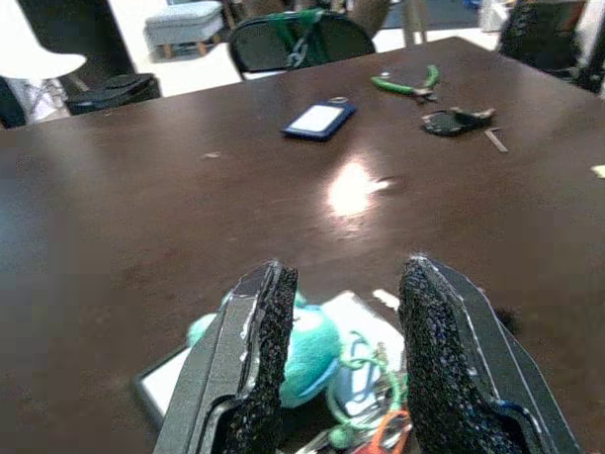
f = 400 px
Judging from the image, how far is pixel (62,427) from the teal plush charm at pixel (306,349)? Tell me briefly. -> ~0.151 m
If I'm looking through this camera, how far away is the teal plush charm at pixel (306,349)? Tell me briefly. -> Estimated at 0.214 m.
What's the camera depth reading for pixel (213,281)? Tell me briefly. -> Depth: 0.323 m.
Range to pixel (508,139)? Tell me briefly. -> Estimated at 0.441 m.
By what amount is pixel (250,253) deeper than pixel (535,300)? Tell me briefly. -> Around 0.087 m, I think.
depth of pixel (165,431)
Tell me briefly. -> Looks like 0.064 m.
Length of the straight line joining pixel (213,281) and pixel (535,300)? Tell me briefly. -> approx 0.231 m
